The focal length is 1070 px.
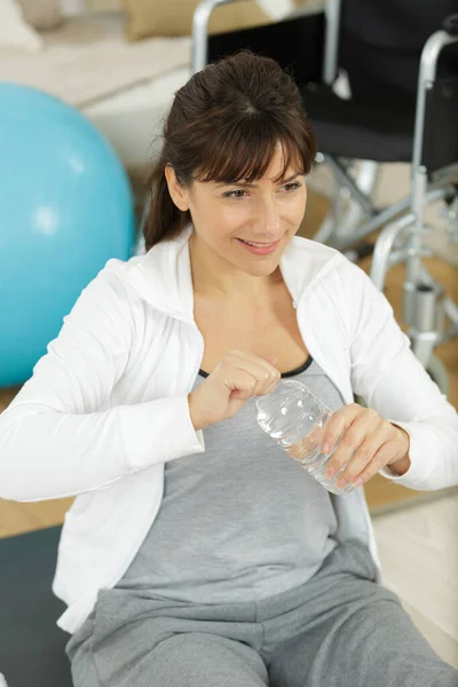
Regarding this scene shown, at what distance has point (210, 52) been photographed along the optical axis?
2.86 meters

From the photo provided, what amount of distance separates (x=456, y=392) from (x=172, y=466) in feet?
5.08

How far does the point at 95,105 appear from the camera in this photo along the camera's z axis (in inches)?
133

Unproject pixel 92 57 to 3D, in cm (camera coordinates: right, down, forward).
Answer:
(-48, -100, 375)

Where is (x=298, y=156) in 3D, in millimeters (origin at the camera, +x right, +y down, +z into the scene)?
(84, -226, 1291)

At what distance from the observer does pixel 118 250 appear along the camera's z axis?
2.82 meters

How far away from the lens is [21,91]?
110 inches

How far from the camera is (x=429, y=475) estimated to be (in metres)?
1.39

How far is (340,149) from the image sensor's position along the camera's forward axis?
9.14 ft

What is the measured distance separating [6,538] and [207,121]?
3.72 ft

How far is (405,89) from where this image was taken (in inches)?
124

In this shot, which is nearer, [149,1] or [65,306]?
[65,306]

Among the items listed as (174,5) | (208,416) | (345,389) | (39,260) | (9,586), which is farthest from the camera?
(174,5)

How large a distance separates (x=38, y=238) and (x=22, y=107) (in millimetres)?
366

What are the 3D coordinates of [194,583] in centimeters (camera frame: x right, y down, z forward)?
(-5, 31, 140)

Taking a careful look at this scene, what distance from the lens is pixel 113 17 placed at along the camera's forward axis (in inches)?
174

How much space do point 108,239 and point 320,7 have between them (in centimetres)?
103

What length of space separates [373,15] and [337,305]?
189cm

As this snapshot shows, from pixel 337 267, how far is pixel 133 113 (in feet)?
6.52

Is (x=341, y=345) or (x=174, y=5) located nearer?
(x=341, y=345)

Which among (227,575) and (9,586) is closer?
(227,575)

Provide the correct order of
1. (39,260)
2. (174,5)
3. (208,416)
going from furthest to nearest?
(174,5) → (39,260) → (208,416)

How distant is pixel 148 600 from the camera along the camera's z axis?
1387mm
